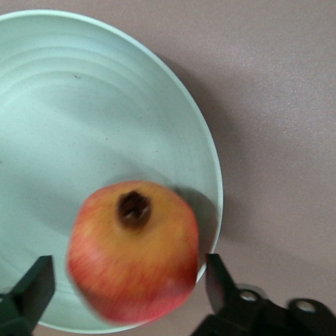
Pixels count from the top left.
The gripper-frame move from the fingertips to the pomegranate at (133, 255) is 0.1 inches to the right, 0.8 inches up and 1.1 inches back.
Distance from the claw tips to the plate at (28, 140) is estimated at 4.6 inches.
